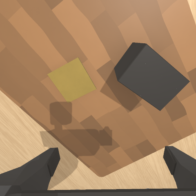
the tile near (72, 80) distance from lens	259 mm
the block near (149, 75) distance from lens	161 mm
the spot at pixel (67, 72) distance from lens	253 mm
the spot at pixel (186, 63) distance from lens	234 mm
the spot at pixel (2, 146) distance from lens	349 mm
